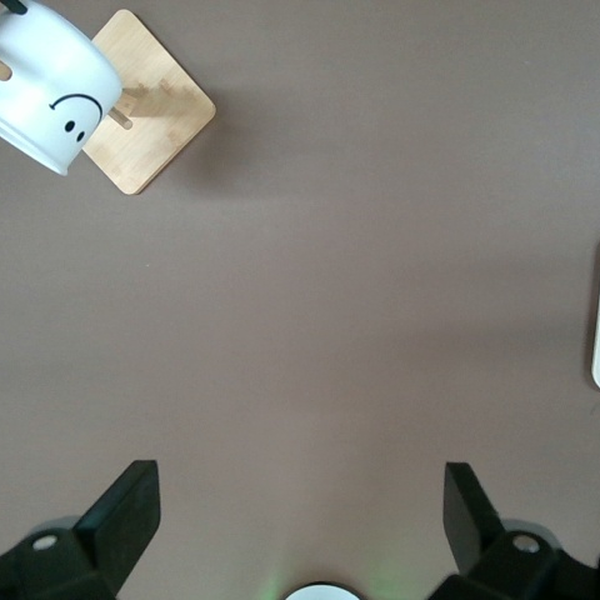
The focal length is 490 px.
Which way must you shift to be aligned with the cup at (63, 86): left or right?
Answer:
left
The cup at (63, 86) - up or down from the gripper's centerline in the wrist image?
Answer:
up
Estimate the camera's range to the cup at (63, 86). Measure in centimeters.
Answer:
33.4 cm
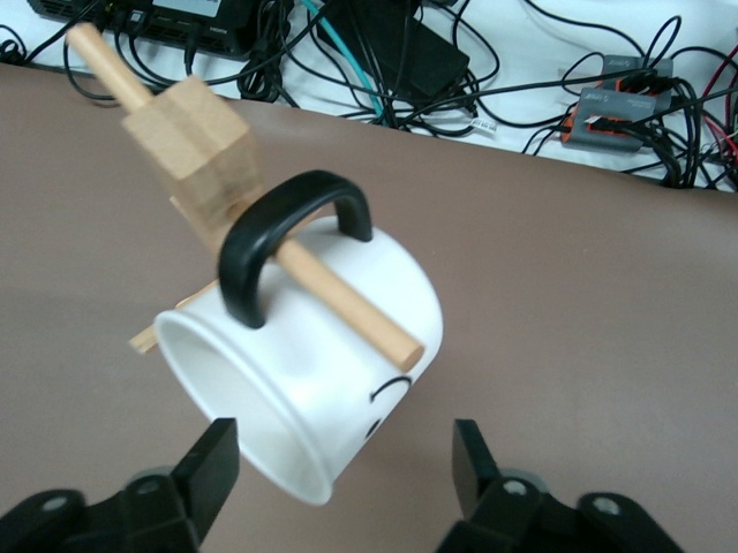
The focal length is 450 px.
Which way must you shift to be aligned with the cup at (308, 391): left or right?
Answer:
left
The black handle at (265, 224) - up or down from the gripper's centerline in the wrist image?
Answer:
up
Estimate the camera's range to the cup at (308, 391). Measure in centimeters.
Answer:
14.4 cm
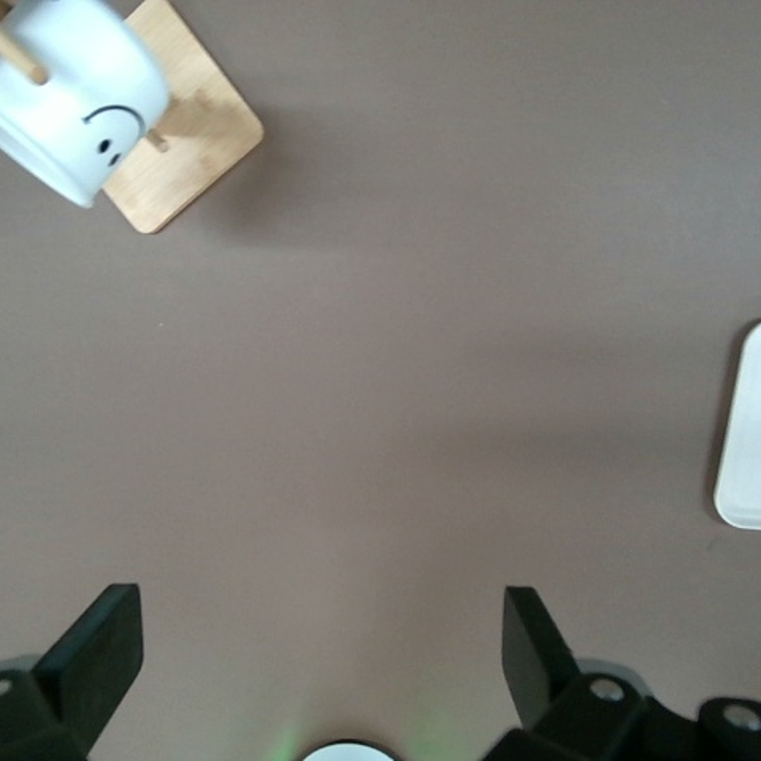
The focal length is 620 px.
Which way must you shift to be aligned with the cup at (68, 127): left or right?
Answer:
left
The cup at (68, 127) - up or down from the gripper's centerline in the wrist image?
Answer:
up
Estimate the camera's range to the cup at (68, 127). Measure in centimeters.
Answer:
32.4 cm
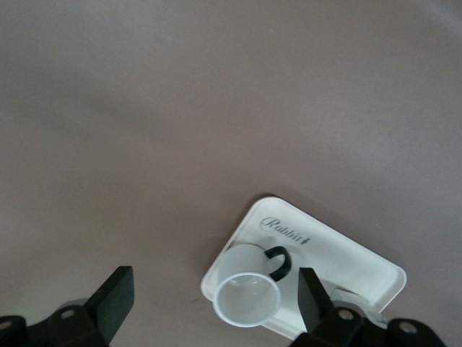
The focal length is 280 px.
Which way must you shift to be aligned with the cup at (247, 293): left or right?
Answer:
right
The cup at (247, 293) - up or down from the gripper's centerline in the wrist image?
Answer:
down
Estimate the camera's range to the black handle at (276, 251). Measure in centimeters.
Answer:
43.9 cm
